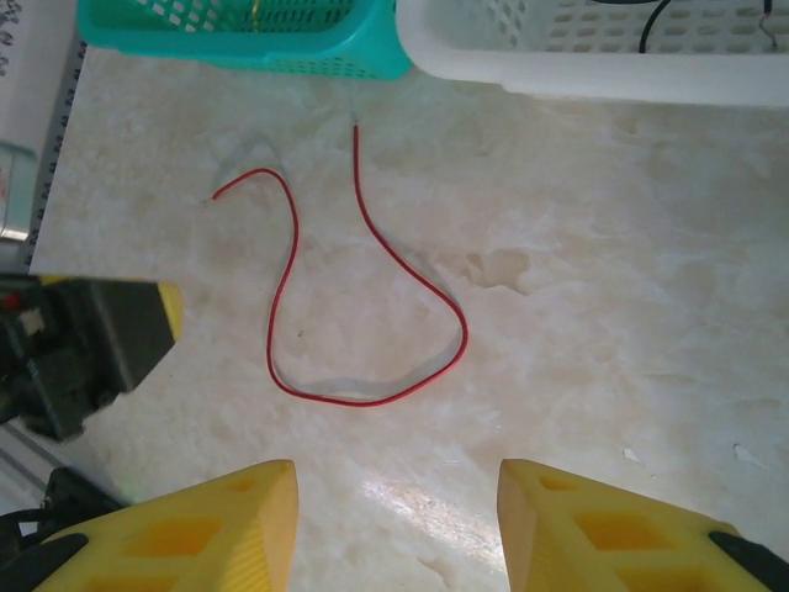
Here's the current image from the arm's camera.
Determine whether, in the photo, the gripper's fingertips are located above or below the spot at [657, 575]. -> The gripper's fingertips appear above the spot at [657, 575] in the photo.
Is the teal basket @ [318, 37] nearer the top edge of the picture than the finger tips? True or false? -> True.
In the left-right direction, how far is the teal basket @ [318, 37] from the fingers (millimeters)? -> Just about 39 millimeters left.
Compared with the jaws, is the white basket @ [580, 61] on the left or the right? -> I'd say right.
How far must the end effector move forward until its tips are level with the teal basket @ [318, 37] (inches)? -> About 8.5 inches.
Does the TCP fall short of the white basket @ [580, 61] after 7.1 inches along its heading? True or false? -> false
